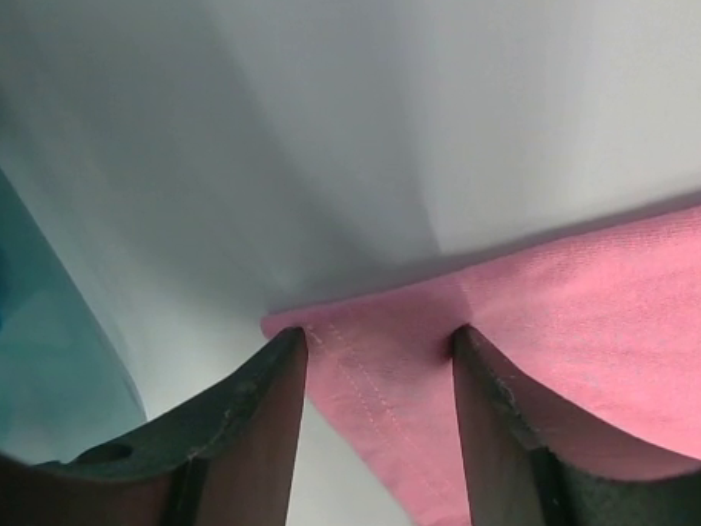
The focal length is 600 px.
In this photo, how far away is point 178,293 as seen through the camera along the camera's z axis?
0.150 metres

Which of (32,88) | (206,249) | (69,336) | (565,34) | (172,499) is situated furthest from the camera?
(69,336)

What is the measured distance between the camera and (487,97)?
0.348ft

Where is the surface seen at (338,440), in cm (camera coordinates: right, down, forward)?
(-0.4, 5.4, 18.1)

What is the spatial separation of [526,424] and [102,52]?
9.8 cm

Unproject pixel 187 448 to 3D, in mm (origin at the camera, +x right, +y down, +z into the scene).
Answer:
(-21, 24, 78)

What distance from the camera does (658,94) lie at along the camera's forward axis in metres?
0.101

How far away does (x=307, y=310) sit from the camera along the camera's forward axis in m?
0.147

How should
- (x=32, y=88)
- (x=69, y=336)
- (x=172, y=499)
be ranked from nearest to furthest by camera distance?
(x=172, y=499) < (x=32, y=88) < (x=69, y=336)

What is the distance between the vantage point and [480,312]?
5.45 inches

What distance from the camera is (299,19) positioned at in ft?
0.337

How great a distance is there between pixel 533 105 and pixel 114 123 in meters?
0.081

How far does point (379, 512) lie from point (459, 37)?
0.164 m

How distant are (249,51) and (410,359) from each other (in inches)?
3.27

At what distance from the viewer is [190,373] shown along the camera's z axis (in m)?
0.170

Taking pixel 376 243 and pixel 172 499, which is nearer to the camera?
pixel 172 499

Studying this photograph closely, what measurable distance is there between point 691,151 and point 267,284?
0.307ft

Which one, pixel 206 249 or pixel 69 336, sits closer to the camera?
pixel 206 249

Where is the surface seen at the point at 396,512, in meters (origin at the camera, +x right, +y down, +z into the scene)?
(0.016, 0.086, 0.205)

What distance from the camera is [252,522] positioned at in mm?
99

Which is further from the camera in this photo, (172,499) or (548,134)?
(548,134)

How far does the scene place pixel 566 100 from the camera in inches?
4.10
